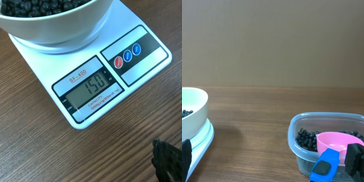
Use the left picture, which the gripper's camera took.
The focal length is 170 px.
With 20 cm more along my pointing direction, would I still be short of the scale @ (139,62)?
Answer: No.
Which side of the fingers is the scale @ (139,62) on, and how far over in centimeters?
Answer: 7.4 cm right.
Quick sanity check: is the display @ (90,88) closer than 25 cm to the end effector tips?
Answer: Yes.
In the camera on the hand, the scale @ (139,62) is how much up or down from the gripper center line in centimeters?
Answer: 1.1 cm up.
